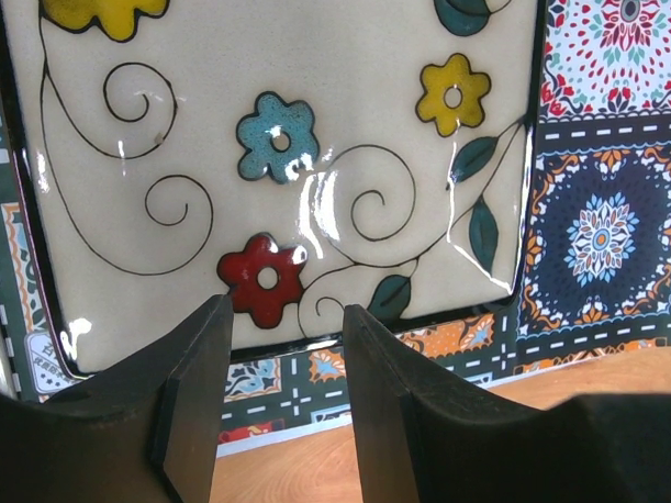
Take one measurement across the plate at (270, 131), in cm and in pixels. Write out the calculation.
Actual size ≈ 21.2 cm
Edge pixels: (20, 178), (526, 178)
Size in pixels = 526 - 20 = 506 px
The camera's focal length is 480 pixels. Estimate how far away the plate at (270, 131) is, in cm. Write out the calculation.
Depth = focal length · actual size / size in pixels = 480 · 21.2 / 506 = 20.1 cm
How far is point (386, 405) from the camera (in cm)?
8.1
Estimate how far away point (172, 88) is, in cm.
17.6
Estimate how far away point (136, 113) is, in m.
0.175
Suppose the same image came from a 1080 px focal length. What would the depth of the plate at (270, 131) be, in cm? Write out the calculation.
Depth = focal length · actual size / size in pixels = 1080 · 21.2 / 506 = 45.2 cm
